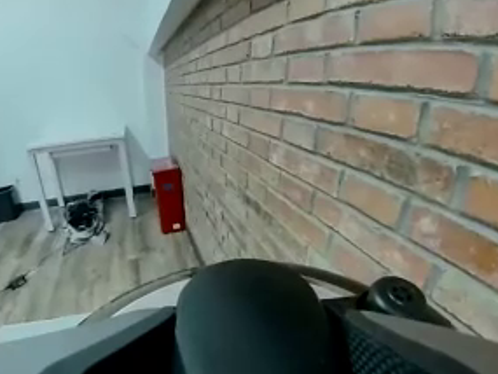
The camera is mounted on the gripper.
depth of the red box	187.8 centimeters
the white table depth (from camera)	188.8 centimeters
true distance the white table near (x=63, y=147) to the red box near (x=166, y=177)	97.5 centimeters
